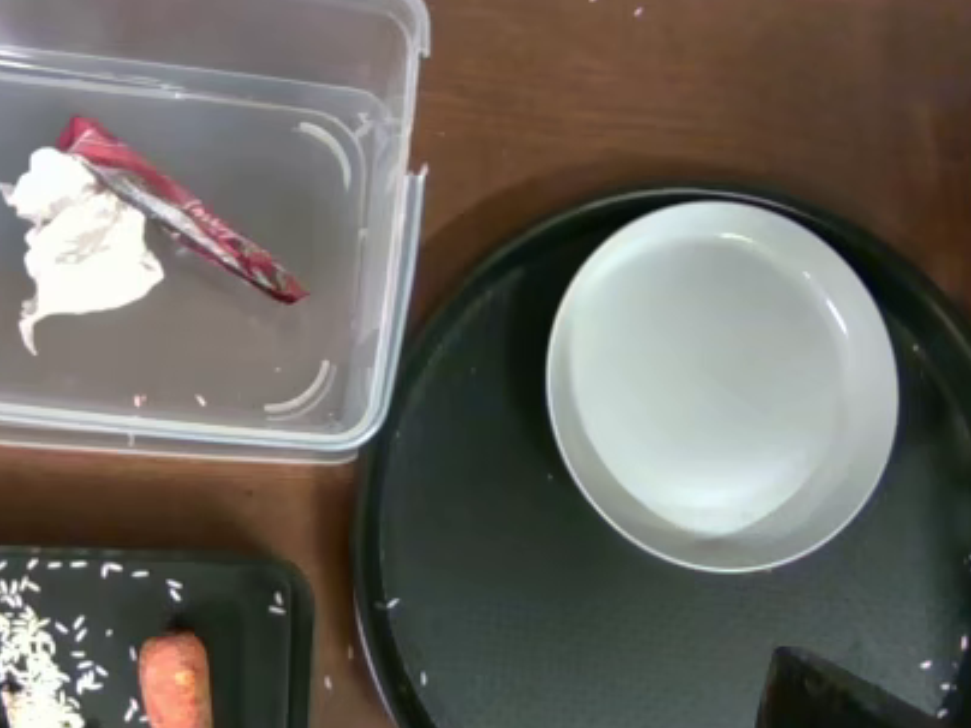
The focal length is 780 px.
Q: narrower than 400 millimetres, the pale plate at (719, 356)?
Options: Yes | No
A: Yes
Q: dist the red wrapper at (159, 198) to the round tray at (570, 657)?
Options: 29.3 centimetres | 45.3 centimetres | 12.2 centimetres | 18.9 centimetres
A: 29.3 centimetres
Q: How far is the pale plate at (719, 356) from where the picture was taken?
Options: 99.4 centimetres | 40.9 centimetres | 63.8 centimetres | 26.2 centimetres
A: 40.9 centimetres
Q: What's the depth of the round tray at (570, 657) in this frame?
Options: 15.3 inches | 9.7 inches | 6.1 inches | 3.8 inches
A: 15.3 inches
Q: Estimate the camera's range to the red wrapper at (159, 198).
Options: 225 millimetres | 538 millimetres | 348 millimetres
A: 348 millimetres
